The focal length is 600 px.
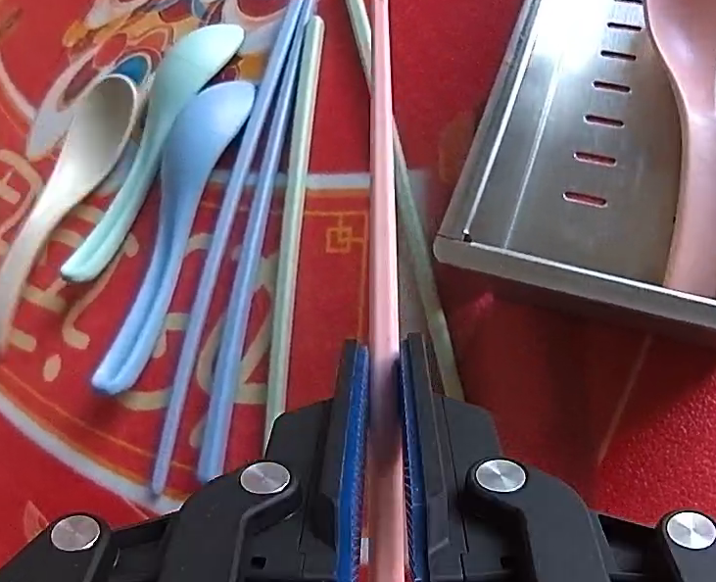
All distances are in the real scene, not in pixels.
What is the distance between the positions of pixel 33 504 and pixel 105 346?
7.8 cm

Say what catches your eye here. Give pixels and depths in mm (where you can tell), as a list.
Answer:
- pink chopstick [383, 156]
- beige spoon [69, 192]: 270 mm
- pink spoon [687, 58]: 177 mm
- steel tray [491, 192]: 166 mm

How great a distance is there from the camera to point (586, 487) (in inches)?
6.23

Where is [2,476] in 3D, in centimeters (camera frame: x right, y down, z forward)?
(-16.0, 8.8, 23.1)

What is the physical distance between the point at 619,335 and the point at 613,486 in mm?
45

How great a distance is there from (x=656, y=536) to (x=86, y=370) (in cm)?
22.5

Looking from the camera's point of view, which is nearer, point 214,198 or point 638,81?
point 638,81

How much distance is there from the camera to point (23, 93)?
33.7 cm

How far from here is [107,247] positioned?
241 millimetres

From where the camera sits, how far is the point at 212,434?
197mm

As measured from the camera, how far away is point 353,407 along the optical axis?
0.101m

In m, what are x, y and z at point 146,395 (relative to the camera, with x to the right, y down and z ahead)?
(-0.080, 0.041, 0.219)

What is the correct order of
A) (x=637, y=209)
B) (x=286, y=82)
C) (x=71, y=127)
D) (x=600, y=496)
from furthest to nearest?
(x=71, y=127) → (x=286, y=82) → (x=637, y=209) → (x=600, y=496)

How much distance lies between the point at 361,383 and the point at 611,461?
0.306ft

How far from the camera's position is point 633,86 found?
0.194 metres

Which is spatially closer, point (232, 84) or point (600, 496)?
point (600, 496)

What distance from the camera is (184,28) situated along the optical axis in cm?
29.7

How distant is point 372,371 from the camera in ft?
0.403
